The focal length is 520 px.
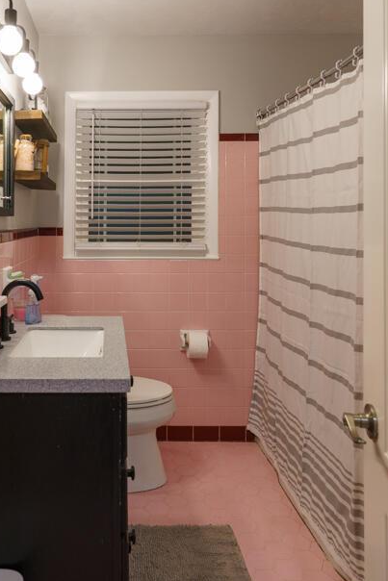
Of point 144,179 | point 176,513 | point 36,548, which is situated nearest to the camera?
point 36,548

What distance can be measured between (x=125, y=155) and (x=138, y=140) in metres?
0.12

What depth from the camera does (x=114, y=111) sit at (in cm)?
310

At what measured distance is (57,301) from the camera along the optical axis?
3.11m

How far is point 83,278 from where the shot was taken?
3.11 metres

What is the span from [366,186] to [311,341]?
1.34 metres

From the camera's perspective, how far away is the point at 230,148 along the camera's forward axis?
10.3ft

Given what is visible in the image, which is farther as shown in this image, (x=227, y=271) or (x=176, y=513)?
(x=227, y=271)

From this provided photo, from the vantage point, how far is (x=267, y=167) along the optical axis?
119 inches

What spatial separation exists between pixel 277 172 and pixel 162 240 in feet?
2.63

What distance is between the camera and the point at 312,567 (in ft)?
6.87

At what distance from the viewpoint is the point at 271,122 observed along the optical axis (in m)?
2.90

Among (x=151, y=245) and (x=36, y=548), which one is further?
(x=151, y=245)

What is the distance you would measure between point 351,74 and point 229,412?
6.64 ft

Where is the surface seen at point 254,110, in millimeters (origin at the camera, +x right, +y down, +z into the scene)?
(363, -1088, 3137)

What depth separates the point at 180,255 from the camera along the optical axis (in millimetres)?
3166

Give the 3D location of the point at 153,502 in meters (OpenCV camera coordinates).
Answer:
(-0.19, 1.00, 2.52)

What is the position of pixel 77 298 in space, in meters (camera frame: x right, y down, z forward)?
(-0.70, 0.05, 3.11)

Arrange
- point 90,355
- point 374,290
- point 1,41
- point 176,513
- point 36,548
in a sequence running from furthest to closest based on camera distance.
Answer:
point 176,513, point 90,355, point 1,41, point 36,548, point 374,290

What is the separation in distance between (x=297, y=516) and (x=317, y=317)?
0.93m

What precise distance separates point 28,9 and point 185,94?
0.97 metres

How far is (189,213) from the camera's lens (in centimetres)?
317

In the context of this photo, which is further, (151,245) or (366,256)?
(151,245)
